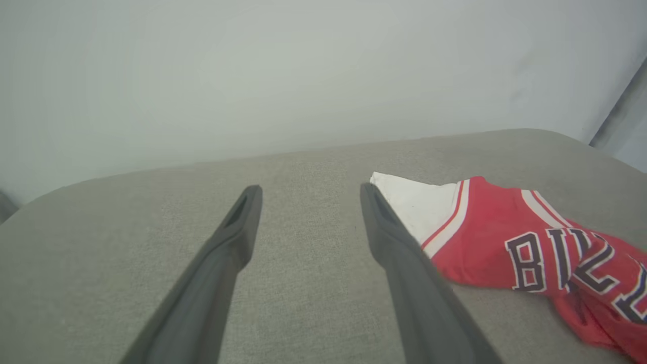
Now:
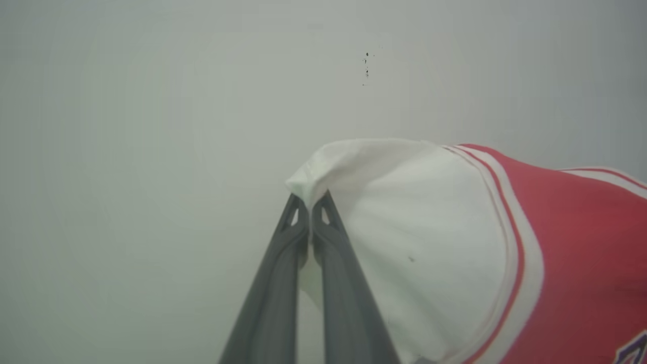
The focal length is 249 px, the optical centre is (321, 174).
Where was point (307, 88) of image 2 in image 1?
out of view
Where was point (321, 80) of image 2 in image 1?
out of view
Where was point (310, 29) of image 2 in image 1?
out of view
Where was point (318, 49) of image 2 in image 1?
out of view
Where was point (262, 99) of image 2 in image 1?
out of view
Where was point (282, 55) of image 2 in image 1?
out of view
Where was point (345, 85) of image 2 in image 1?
out of view
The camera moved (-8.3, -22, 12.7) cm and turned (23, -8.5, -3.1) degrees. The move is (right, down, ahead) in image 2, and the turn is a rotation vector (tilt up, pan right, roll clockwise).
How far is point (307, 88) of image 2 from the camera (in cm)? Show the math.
In image 1: out of view, so can't triangulate
Estimated depth ≈ 42.8 cm
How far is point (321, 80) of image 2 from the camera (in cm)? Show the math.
In image 1: out of view, so can't triangulate
Estimated depth ≈ 43.1 cm
